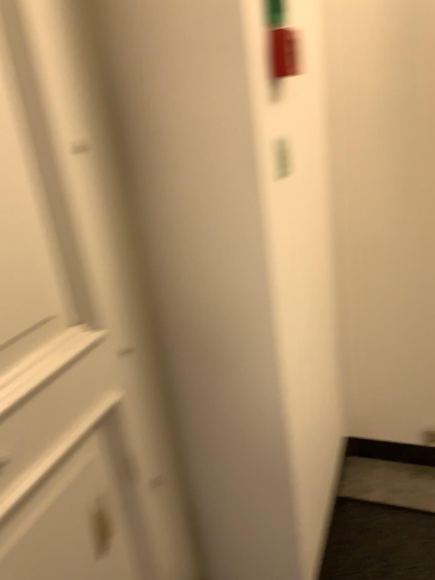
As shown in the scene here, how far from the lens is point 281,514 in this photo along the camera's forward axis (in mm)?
1253

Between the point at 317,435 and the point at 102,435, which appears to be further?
the point at 317,435

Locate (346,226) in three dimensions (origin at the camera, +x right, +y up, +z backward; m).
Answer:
(0.46, 0.20, -1.68)

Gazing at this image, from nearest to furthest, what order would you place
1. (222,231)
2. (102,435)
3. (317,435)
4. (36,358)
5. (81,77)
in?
(36,358)
(81,77)
(102,435)
(222,231)
(317,435)

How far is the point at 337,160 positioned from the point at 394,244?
13.6 inches

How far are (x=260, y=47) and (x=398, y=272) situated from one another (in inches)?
40.2

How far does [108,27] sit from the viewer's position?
926 mm

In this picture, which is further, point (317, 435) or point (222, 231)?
point (317, 435)

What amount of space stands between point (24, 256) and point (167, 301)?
40 cm

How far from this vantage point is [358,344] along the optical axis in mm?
1814

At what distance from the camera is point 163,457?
112 cm

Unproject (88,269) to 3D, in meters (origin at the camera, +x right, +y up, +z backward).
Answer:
(-0.24, 0.03, -0.88)

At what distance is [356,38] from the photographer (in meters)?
1.46

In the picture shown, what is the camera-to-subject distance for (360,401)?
6.21ft

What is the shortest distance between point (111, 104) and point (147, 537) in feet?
3.06

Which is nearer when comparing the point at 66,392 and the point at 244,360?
the point at 66,392

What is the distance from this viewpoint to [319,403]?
55.5 inches

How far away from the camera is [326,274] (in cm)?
153

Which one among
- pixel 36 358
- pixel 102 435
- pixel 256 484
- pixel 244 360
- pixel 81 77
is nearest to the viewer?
pixel 36 358

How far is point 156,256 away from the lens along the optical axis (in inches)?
43.1

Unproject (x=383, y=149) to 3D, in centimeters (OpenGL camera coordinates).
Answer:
(54, 43, -154)

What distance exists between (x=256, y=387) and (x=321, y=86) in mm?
924

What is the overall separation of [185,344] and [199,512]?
0.56 m
